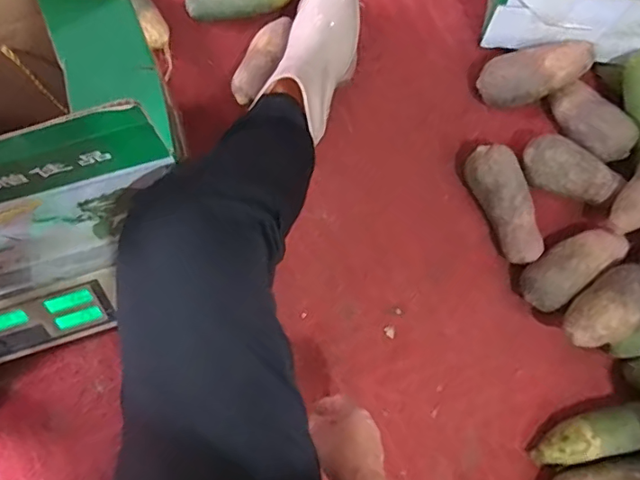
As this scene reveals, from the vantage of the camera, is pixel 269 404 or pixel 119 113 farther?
pixel 269 404

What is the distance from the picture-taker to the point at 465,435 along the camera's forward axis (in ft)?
2.39

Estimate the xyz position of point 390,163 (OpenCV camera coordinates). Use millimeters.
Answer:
(101, -113, 762)

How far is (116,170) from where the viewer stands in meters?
0.37

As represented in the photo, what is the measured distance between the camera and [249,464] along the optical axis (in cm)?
41.2

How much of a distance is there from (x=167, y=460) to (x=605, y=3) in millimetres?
716

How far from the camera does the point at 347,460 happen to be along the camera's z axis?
488 mm

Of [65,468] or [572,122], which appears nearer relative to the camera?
[65,468]

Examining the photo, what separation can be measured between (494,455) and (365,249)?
0.32 metres

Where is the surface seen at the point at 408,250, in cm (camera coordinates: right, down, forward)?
(12.4, 1.4, 75.5)

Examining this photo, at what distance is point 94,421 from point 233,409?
0.38 meters

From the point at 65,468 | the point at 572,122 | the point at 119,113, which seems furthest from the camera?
the point at 572,122

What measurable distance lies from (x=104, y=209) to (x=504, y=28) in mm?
611

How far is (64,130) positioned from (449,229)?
1.893ft

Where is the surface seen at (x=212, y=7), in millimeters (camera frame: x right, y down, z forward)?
(-160, -347, 744)

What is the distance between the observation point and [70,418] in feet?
2.28

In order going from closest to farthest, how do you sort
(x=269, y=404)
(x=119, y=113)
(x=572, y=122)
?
1. (x=119, y=113)
2. (x=269, y=404)
3. (x=572, y=122)

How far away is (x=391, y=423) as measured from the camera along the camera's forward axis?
0.73m

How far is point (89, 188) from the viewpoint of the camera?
0.40 meters

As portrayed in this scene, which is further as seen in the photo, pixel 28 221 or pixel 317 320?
pixel 317 320

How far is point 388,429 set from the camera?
2.399 ft

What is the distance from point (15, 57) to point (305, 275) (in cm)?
45.2

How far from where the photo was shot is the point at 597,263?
716 millimetres
